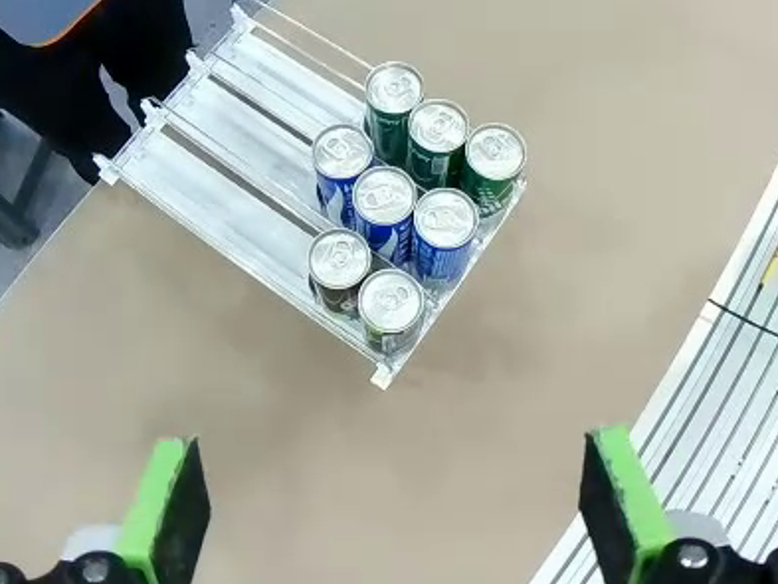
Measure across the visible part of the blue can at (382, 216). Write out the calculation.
Actual size ≈ 4.6 cm
Edge pixels: (355, 216), (412, 216)
Size in the image = 412 - 355 = 57 px
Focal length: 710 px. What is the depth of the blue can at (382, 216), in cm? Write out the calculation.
Depth = focal length * actual size / size in the image = 710 * 4.6 / 57 = 57.3 cm
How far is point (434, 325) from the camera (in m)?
0.680
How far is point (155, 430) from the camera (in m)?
0.641
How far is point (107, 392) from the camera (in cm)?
65.3
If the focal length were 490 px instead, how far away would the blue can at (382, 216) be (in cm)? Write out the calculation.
Depth = focal length * actual size / size in the image = 490 * 4.6 / 57 = 39.5 cm
